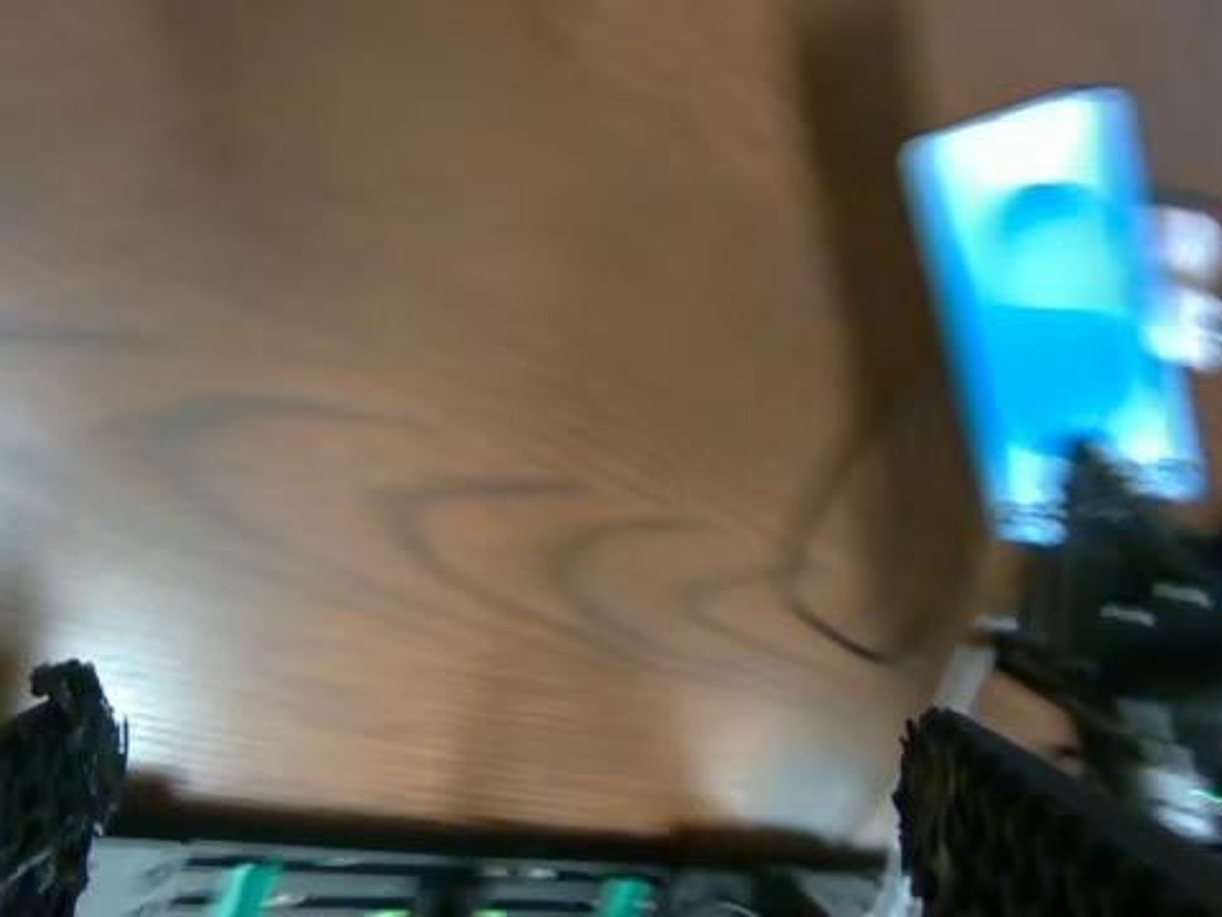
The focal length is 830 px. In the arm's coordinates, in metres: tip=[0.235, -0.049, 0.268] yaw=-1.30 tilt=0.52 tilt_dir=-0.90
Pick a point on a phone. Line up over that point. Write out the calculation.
Phone: at (1024, 179)
Spot straight below the gripper: (183, 379)
Error right in the picture ≈ 0.265 m
Error up in the picture ≈ 0.080 m
Picture right, in the arm's axes = (cos(yaw), sin(yaw)) = (cos(-1.30), sin(-1.30)) = (0.267, -0.964)
Picture up, in the arm's axes = (-sin(yaw), cos(yaw)) = (0.964, 0.267)
Move = error right * picture right + error up * picture up = 0.265 * (0.267, -0.964) + 0.080 * (0.964, 0.267) = (0.148, -0.234) m
New position = tip + move = (0.235, -0.049) + (0.148, -0.234) = (0.383, -0.283) m
Distance to move = sqrt(0.148^2 + (-0.234)^2) = 0.277 m
Already lined up (within 0.02 m)? 0.277 >= 0.02, so no
